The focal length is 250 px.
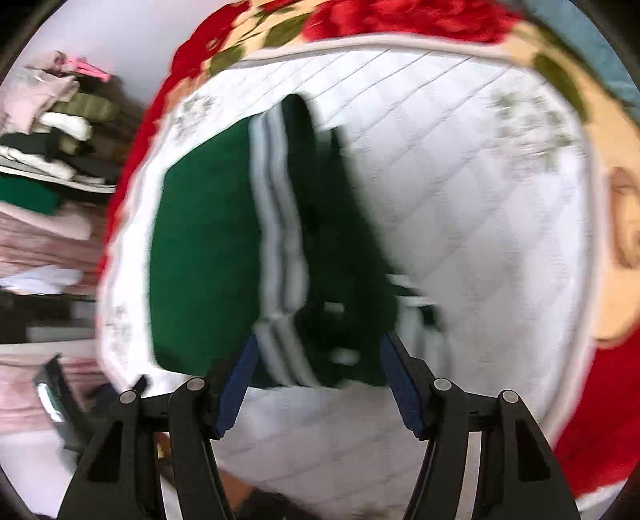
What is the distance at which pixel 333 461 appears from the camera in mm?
212

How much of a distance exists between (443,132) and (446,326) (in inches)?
7.93

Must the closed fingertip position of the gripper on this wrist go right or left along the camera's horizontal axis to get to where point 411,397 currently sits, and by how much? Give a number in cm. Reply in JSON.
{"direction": "right", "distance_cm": 3.1}

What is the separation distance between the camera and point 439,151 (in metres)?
0.21

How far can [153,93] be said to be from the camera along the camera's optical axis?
1.07m

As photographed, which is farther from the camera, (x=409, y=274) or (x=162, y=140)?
(x=162, y=140)

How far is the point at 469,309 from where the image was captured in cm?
18.8

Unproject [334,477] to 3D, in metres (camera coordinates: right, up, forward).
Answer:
(0.016, -0.239, 0.207)

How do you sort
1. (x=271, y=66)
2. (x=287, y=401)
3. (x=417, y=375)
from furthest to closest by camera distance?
(x=271, y=66) > (x=287, y=401) > (x=417, y=375)

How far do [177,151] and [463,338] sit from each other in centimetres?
60.4

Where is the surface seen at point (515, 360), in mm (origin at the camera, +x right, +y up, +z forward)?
(181, -85, 163)

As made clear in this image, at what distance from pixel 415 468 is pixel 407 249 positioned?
225mm

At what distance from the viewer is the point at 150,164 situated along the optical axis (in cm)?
48.6

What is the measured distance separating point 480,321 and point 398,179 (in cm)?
15.8

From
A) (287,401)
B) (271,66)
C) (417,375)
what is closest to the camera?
(417,375)

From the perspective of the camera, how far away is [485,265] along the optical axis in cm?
18.7

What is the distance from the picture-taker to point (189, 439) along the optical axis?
0.05 meters

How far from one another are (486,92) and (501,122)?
0.05m

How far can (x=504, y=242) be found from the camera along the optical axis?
0.594 feet

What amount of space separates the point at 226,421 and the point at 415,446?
207 mm

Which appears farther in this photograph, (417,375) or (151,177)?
(151,177)

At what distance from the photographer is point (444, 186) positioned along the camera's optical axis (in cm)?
20.9

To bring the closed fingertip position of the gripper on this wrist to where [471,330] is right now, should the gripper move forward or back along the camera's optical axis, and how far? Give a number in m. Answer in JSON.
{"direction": "forward", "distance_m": 0.056}

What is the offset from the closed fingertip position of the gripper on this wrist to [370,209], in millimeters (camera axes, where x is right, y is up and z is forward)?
(48, 95, 106)

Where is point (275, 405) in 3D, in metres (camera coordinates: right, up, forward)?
(-0.052, -0.156, 0.249)

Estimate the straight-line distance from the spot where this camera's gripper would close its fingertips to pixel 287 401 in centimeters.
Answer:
16.3
